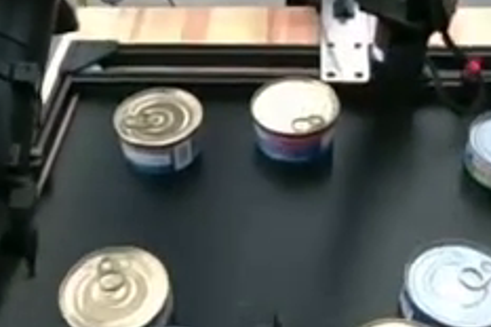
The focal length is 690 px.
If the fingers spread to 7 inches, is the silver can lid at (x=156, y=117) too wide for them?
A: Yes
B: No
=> B: No
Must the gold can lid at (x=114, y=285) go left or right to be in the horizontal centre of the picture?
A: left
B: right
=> B: right
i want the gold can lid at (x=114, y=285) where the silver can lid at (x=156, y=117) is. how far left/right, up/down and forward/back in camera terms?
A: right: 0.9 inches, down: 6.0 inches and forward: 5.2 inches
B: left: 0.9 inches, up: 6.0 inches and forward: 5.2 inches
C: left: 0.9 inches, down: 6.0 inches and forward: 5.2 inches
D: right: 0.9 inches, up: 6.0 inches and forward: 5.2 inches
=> D: right: 0.9 inches, up: 6.0 inches and forward: 5.2 inches
